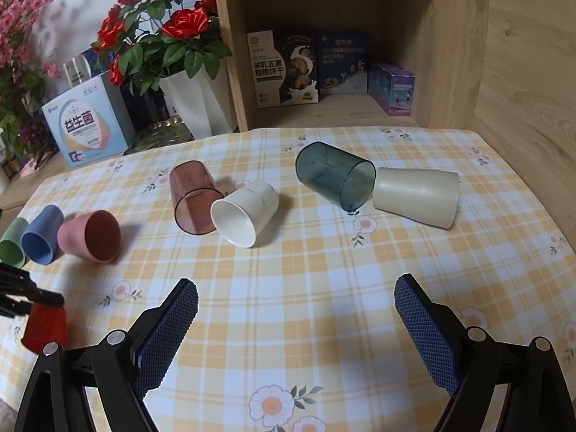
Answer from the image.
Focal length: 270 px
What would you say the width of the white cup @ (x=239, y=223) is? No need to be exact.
approximately 55 millimeters
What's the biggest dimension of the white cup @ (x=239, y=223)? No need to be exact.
approximately 83 millimeters
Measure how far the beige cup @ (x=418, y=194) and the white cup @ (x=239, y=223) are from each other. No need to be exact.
approximately 217 millimeters
